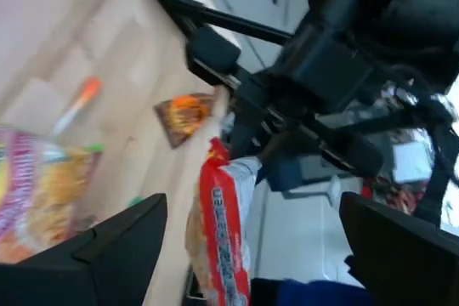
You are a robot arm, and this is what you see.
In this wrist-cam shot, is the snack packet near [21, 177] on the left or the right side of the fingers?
I'd say left.
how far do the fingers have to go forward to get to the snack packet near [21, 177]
113 millimeters forward.
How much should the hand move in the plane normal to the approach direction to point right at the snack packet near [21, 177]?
Go 186 millimeters left and 40 millimeters down.
